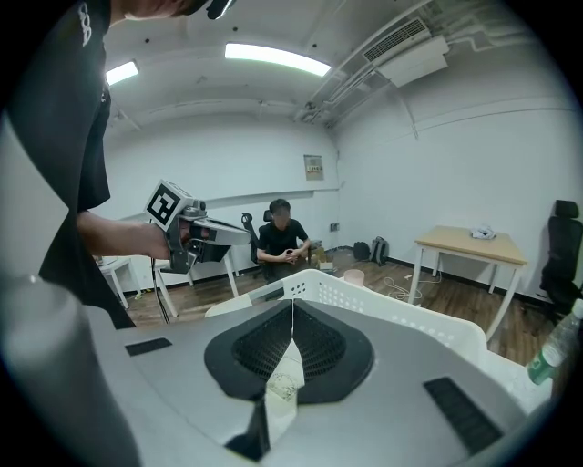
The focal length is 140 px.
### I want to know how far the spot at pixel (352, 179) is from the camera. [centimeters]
269.4 cm

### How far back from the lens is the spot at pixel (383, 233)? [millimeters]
2295 mm

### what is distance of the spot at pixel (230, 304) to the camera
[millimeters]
235 mm

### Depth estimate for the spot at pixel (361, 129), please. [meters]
2.170 m

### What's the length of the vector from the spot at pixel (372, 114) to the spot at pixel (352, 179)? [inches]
52.8 in

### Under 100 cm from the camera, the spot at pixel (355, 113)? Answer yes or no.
no

